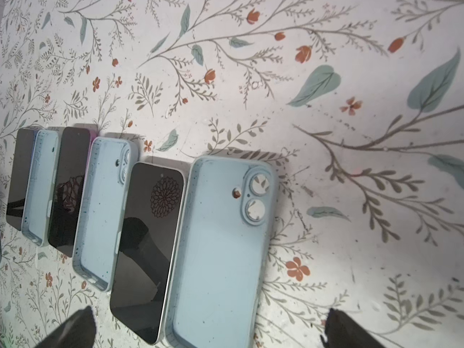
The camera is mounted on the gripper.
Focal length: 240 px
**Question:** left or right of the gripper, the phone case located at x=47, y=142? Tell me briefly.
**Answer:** Hmm, left.

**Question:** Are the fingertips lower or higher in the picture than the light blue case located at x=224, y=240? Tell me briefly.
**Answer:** The fingertips are lower in the picture.

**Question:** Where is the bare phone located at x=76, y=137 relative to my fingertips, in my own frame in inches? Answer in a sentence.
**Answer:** Travel 6.5 inches to the left, 0.2 inches up and 9.1 inches forward.

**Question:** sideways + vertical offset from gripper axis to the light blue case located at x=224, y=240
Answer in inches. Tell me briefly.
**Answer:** Go 0.5 inches to the right and 1.2 inches down.

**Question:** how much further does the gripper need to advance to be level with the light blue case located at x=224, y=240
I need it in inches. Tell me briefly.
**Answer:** 3.5 inches more.

